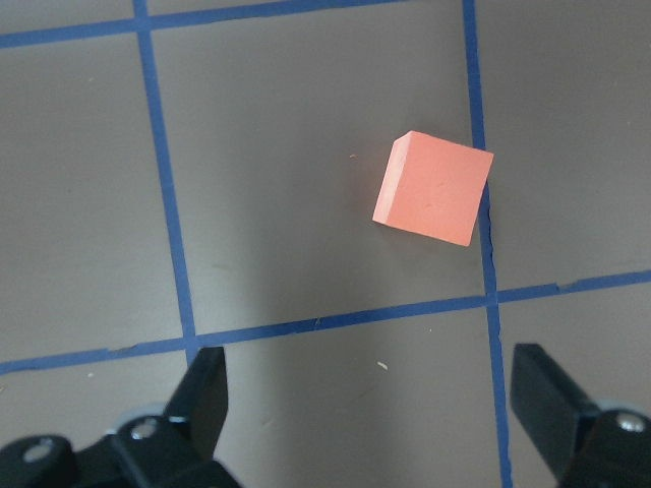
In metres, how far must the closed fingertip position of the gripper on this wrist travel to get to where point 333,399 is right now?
0.24

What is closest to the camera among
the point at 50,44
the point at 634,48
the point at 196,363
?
the point at 196,363

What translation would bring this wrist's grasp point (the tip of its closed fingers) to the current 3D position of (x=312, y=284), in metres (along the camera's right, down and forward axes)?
(-0.028, -0.006, 0.215)

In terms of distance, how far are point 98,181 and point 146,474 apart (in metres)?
0.32

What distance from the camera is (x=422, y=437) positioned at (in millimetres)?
391

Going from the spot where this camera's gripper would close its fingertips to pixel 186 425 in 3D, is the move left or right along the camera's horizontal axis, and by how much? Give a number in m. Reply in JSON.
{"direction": "left", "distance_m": 0.045}

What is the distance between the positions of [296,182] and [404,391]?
18.9cm

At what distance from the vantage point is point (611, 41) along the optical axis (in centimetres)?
36.8

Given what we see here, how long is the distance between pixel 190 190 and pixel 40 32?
0.514 ft

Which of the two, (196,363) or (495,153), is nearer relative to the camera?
(196,363)

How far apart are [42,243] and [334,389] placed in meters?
0.25

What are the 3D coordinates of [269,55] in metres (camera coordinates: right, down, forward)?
(-0.048, -0.140, 0.355)

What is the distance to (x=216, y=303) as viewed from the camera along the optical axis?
14.61 inches

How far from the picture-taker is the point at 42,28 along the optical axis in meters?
0.34

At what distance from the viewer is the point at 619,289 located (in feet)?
1.27

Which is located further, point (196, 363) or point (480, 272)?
point (480, 272)

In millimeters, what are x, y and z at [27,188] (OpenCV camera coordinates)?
(-229, -40, 355)

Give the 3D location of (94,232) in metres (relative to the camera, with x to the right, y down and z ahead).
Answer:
(-0.182, -0.008, 0.361)

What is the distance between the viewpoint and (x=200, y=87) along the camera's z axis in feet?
1.17

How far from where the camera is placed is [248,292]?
1.219 feet

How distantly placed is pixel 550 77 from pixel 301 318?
0.27 metres

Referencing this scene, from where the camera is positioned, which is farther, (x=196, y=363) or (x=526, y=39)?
(x=526, y=39)

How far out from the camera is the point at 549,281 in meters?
0.38

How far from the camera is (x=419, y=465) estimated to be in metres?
0.39

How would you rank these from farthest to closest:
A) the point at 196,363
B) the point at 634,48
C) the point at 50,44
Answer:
1. the point at 634,48
2. the point at 50,44
3. the point at 196,363

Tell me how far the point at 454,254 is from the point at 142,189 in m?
0.25

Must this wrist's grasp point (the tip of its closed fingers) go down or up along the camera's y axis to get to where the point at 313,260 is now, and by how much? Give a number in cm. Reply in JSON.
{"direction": "up", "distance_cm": 2.4}
